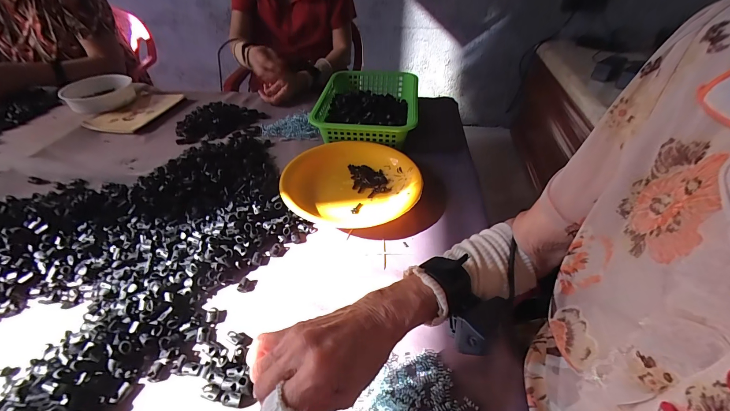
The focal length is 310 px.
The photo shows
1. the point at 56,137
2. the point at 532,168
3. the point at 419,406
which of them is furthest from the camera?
the point at 532,168

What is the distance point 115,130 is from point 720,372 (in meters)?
1.030

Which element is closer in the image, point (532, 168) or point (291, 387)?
point (291, 387)

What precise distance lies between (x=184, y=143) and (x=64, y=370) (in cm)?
51.1

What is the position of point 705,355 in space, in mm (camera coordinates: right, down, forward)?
(172, 76, 156)

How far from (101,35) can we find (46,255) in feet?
3.017

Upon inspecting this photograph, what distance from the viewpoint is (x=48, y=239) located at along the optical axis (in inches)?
18.20

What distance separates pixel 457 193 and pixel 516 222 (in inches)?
8.63

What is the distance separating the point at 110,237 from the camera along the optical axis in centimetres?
47.4

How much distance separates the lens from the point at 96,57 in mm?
951

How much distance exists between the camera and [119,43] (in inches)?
42.17

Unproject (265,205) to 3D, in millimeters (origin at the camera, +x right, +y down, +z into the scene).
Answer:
(-165, 0, 510)

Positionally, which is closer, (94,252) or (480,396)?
(480,396)

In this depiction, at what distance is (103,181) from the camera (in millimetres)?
604

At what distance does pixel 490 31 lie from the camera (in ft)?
4.828

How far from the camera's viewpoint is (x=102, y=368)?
1.097ft

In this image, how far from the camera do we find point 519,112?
1534 mm

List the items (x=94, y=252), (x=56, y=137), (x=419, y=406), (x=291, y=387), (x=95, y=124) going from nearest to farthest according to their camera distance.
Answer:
(x=291, y=387), (x=419, y=406), (x=94, y=252), (x=56, y=137), (x=95, y=124)

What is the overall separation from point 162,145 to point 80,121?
0.239m

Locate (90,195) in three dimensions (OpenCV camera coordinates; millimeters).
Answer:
(-465, -18, 522)

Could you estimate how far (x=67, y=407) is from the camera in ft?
0.993

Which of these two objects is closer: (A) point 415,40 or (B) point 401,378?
(B) point 401,378

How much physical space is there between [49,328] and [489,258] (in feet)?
1.781
